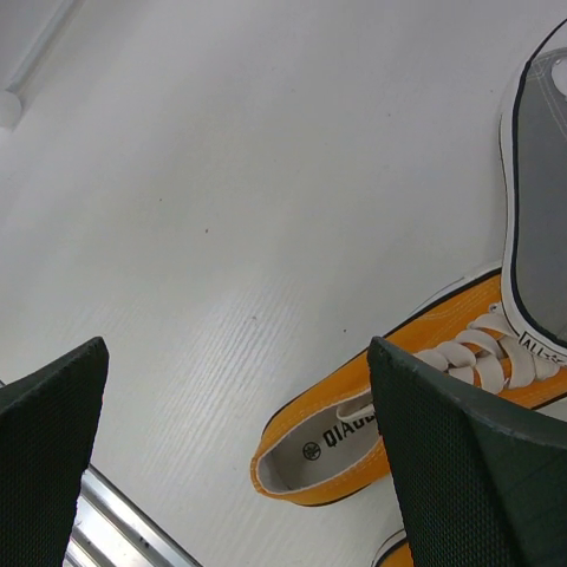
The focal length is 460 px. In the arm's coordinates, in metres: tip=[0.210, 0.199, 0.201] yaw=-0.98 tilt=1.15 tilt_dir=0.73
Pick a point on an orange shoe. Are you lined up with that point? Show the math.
Orange shoe: pixel (320, 451)
Spot straight below the gripper: (314, 380)
Error right in the image ~ 0.000 m
Error up in the image ~ -0.045 m
Image right, in the arm's axes = (cos(yaw), sin(yaw)) = (cos(-0.98), sin(-0.98)) = (0.557, -0.830)
Image up, in the arm's axes = (-sin(yaw), cos(yaw)) = (0.830, 0.557)
Move = error right * image right + error up * image up = 0.000 * (0.557, -0.830) + (-0.045) * (0.830, 0.557) = (-0.037, -0.025) m
New position = tip + move = (0.210, 0.199) + (-0.037, -0.025) = (0.173, 0.174) m
Distance to move = sqrt((-0.037)**2 + (-0.025)**2) = 0.045 m
Lined up (within 0.02 m)? 0.045 >= 0.02, so no
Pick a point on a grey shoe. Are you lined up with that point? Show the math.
Grey shoe: pixel (562, 103)
Spot straight below the gripper: (314, 380)
Error right in the image ~ 0.155 m
Error up in the image ~ 0.151 m
Image right, in the arm's axes = (cos(yaw), sin(yaw)) = (cos(-0.98), sin(-0.98)) = (0.557, -0.830)
Image up, in the arm's axes = (-sin(yaw), cos(yaw)) = (0.830, 0.557)
Move = error right * image right + error up * image up = 0.155 * (0.557, -0.830) + 0.151 * (0.830, 0.557) = (0.212, -0.045) m
New position = tip + move = (0.210, 0.199) + (0.212, -0.045) = (0.422, 0.154) m
Distance to move = sqrt(0.212**2 + (-0.045)**2) = 0.217 m
Lined up (within 0.02 m)? 0.217 >= 0.02, so no
